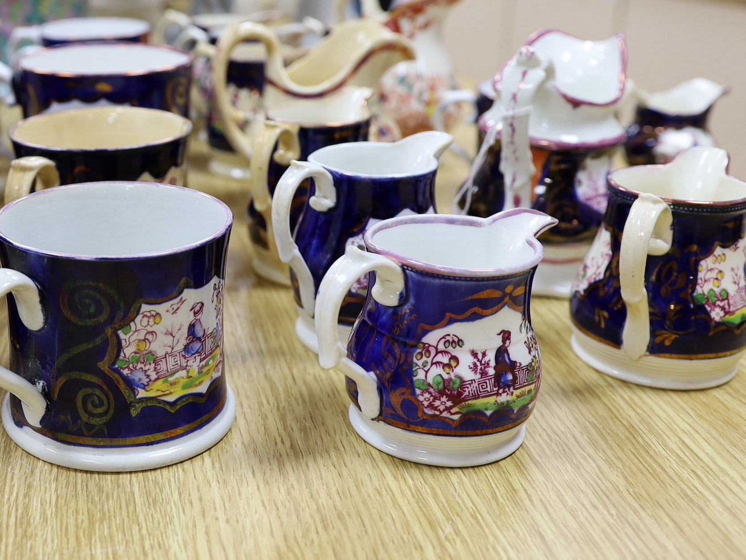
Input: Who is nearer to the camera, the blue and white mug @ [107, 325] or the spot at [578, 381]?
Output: blue and white mug @ [107, 325]
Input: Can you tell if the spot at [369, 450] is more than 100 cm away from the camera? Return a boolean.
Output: False
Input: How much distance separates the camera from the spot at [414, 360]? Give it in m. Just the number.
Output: 0.440
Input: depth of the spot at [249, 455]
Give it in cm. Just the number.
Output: 46.1
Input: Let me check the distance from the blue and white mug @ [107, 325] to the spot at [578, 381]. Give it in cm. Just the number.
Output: 19.2
